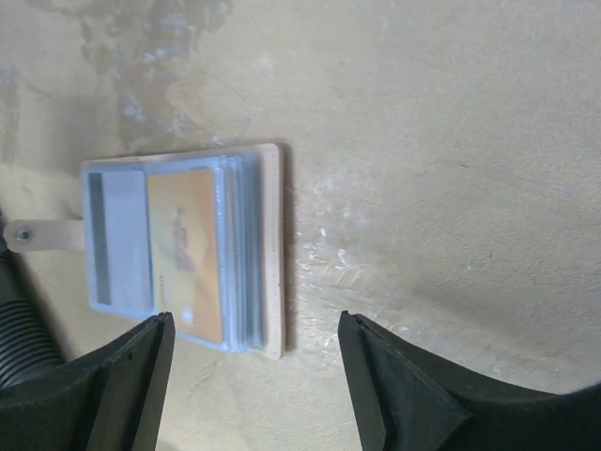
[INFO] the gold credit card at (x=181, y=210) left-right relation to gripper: Left
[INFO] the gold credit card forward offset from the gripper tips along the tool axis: 3.1 inches
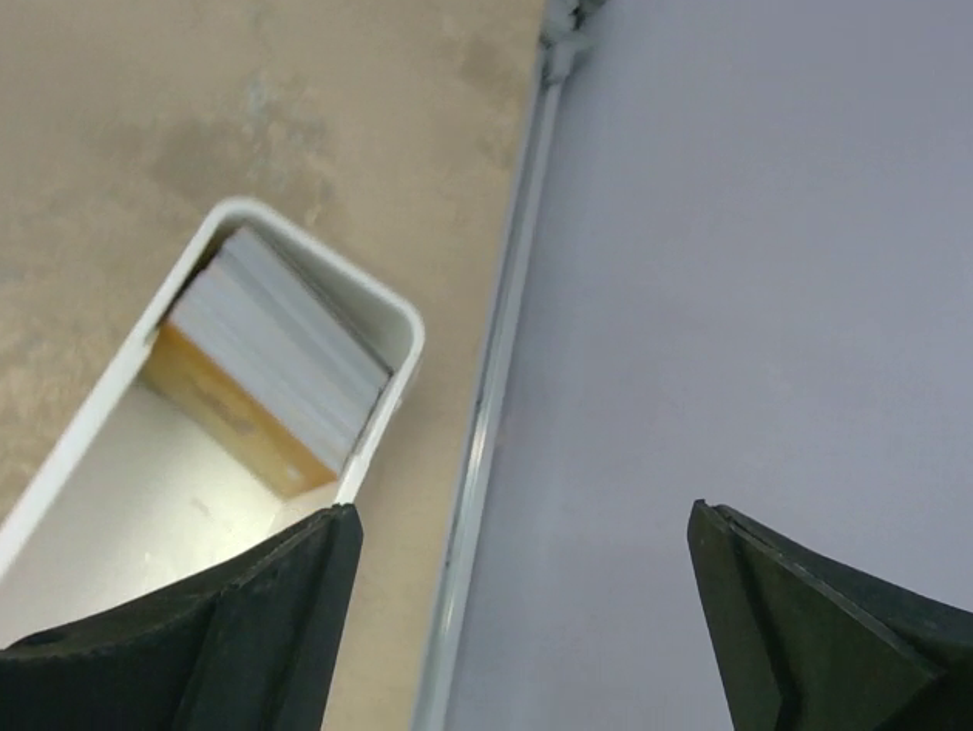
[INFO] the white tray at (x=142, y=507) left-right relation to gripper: Left
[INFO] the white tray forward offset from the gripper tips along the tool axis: 3.1 inches
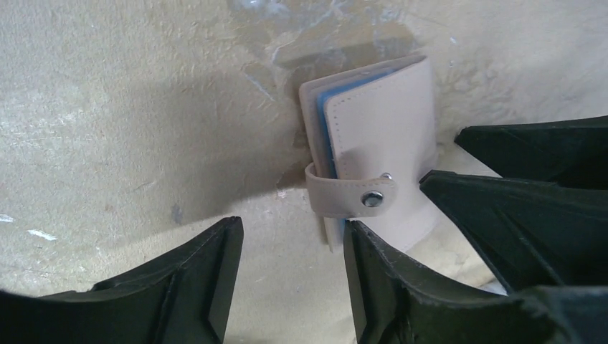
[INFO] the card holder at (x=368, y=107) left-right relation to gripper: Right
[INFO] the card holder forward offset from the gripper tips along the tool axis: 1.5 inches
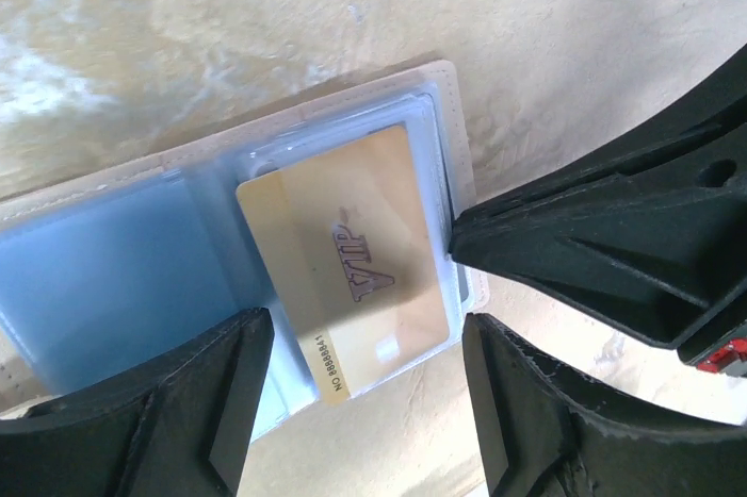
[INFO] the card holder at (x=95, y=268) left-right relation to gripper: Left
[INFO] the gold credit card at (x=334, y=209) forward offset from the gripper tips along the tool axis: 0.8 inches
